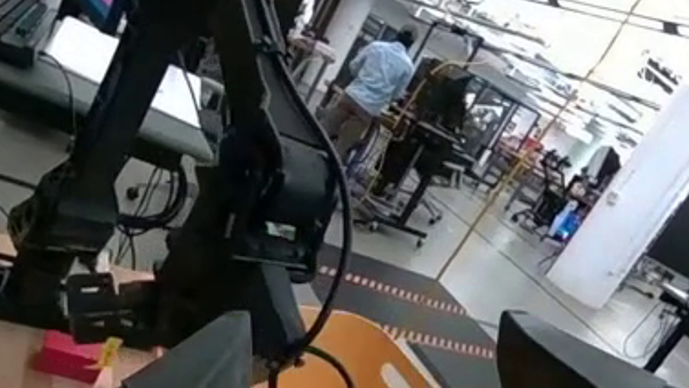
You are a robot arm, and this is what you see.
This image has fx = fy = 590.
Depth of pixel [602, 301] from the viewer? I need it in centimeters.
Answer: 528.3 cm.
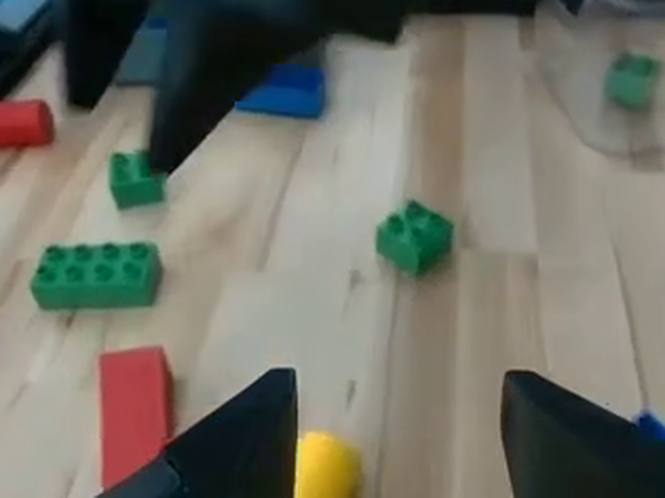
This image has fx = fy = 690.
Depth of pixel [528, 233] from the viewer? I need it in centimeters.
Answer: 40.4 cm.
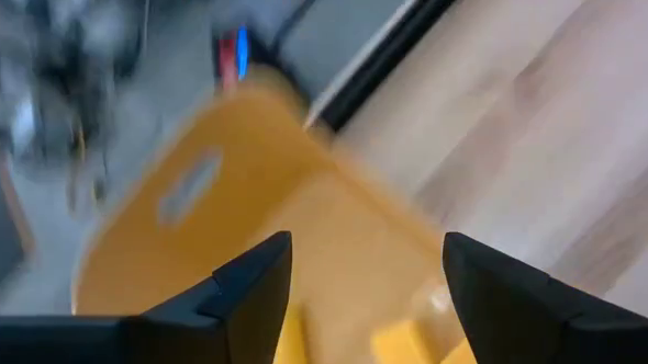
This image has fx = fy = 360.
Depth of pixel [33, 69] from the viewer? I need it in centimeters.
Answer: 272.0 cm.
